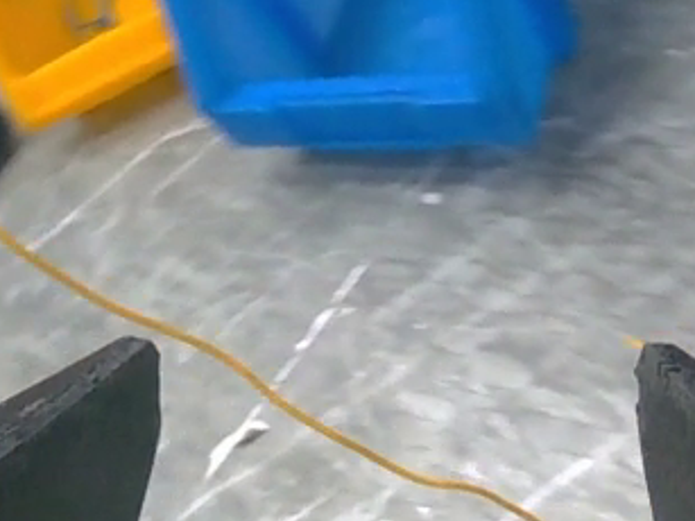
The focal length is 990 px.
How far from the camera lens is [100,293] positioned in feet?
1.658

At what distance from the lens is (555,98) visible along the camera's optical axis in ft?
1.387

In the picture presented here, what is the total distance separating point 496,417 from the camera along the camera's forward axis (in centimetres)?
36.9

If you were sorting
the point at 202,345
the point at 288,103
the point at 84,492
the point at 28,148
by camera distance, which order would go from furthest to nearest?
1. the point at 28,148
2. the point at 202,345
3. the point at 288,103
4. the point at 84,492

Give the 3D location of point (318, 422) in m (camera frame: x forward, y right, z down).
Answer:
(0.408, -0.011, 0.066)

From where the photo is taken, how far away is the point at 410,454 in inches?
14.95

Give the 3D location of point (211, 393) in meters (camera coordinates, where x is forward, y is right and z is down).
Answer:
(0.442, -0.059, 0.058)

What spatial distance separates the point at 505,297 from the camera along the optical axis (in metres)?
0.391

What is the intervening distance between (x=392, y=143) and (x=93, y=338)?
18.4 cm

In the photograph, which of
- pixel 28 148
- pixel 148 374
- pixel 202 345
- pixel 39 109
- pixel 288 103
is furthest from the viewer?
pixel 28 148

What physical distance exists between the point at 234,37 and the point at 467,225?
136 mm

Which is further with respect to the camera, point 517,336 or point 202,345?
point 202,345

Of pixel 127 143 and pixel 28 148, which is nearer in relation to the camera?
pixel 127 143

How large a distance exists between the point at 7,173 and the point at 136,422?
48.6 centimetres

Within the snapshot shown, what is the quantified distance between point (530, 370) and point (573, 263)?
1.82 inches

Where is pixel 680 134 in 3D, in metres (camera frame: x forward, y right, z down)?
(0.384, 0.134, -0.050)

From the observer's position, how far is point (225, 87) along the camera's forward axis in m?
0.442

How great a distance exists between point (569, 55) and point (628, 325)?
134 mm

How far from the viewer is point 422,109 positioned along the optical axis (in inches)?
15.32

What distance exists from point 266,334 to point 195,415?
0.047 metres

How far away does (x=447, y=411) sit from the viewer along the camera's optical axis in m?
0.380

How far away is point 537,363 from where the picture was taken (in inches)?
14.62

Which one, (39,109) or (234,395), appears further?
(39,109)
